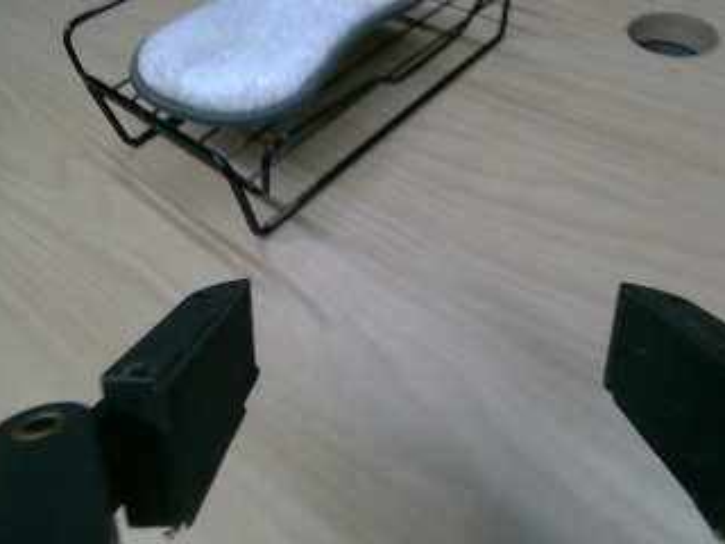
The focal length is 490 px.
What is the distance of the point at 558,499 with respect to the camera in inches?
5.78

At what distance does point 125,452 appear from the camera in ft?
0.218

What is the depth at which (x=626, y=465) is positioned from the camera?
0.150m

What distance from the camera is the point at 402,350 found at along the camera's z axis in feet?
0.596

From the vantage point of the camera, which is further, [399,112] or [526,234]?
[399,112]

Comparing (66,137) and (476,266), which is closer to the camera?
(476,266)

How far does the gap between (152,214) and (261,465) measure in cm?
13.4

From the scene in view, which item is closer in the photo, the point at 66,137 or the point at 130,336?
the point at 130,336

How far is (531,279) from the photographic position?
0.193 metres

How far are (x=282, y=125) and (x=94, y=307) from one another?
0.127m

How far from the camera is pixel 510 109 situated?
0.827ft

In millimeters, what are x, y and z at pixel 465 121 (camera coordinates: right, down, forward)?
(53, -77, 251)

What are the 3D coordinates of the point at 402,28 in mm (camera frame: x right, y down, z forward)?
(25, -153, 307)

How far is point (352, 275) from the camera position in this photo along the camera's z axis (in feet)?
0.667

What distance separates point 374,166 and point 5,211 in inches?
7.22

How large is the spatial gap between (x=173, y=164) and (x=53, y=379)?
0.118 metres

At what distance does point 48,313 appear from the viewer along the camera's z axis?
8.25 inches

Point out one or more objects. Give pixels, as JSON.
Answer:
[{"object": "black wire rack", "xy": [263, 214]}]
